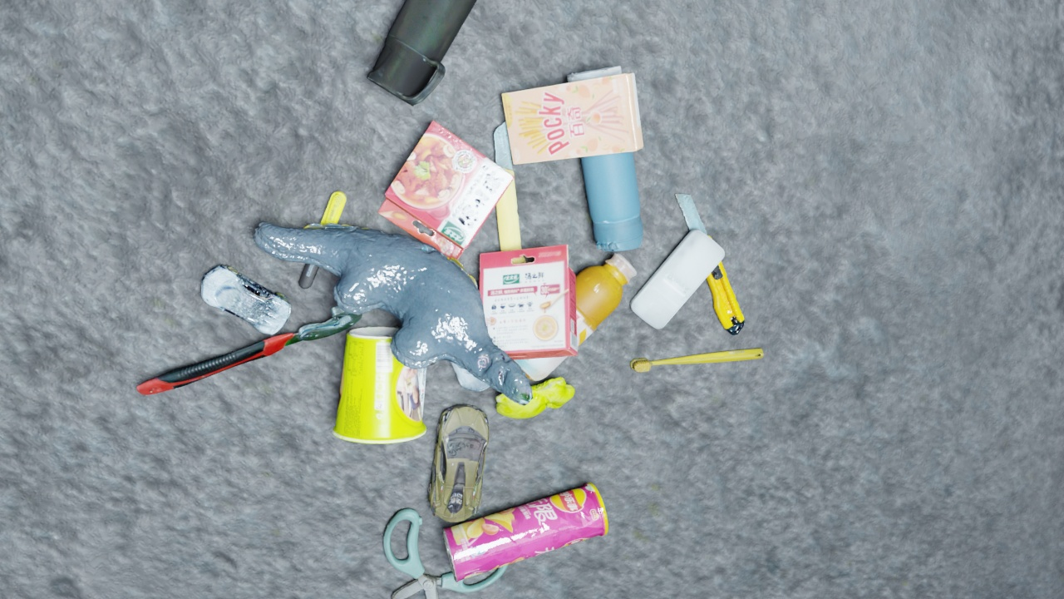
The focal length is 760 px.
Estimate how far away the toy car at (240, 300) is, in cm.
88.5
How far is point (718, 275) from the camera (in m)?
0.99
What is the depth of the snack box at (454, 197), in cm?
88.7
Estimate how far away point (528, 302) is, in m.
0.89
